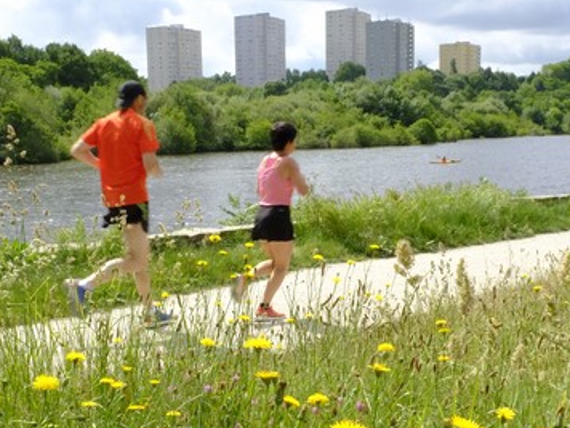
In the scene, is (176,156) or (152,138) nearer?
(152,138)

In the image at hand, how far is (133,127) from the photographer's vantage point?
242 inches

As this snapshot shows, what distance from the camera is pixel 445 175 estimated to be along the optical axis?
39653 mm

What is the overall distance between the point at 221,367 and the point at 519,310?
1.76 metres

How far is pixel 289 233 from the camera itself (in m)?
6.69

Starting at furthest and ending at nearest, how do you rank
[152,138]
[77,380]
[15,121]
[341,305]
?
[15,121], [152,138], [341,305], [77,380]

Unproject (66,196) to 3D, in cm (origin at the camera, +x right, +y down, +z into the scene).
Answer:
(-852, -68, 3104)

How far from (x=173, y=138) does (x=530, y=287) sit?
190 ft

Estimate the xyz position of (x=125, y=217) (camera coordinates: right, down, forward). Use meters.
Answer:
(-1.20, 0.02, 5.98)

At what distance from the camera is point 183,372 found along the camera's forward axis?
319 centimetres

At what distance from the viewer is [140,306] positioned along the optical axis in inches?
155

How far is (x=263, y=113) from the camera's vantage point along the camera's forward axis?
74.4 m

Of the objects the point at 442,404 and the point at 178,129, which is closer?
the point at 442,404

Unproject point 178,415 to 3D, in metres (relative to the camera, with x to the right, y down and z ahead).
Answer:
(-0.35, 0.67, 2.63)

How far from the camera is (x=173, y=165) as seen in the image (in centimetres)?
5051

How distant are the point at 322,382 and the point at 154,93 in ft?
228

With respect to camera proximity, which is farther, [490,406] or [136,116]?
[136,116]

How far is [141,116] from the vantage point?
632 centimetres

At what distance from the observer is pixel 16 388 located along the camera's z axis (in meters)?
2.81

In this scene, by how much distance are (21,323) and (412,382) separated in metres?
3.19

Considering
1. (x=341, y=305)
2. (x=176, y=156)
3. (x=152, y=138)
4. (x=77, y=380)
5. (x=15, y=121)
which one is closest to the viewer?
(x=77, y=380)

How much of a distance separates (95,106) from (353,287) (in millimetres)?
65282

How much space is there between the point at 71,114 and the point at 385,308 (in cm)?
6952
